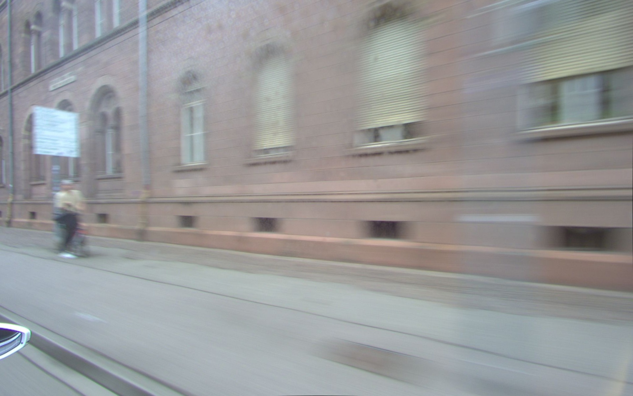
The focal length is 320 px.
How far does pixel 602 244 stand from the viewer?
5.01 meters

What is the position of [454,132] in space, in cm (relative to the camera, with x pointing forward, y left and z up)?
(588, -250, 124)

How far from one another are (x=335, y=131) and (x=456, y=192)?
283cm

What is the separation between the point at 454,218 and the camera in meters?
5.78

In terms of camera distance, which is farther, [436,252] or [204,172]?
[204,172]

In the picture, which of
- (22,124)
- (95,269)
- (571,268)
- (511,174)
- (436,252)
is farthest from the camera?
(22,124)

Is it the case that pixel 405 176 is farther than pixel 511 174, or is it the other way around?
pixel 405 176

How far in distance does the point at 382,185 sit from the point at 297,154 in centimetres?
223

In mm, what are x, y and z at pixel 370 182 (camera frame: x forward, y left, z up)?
(6750, -1107, 435)

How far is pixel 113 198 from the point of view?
39.7 feet

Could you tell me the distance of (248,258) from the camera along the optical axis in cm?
739

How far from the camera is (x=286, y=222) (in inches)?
306

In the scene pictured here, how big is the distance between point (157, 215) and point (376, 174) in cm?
760

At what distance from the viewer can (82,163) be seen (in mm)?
14909

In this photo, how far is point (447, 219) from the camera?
19.2 ft

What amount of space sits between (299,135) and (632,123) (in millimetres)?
5874

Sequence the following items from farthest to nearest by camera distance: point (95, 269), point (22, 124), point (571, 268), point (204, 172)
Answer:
point (22, 124) → point (204, 172) → point (95, 269) → point (571, 268)

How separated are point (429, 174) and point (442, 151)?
1.49ft

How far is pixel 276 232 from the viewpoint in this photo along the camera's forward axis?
8.13m

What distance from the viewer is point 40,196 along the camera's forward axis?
16170 millimetres

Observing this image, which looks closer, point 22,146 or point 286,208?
point 286,208

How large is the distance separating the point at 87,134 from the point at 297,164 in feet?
35.6

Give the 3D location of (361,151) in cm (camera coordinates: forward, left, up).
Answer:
(678, -94, 106)
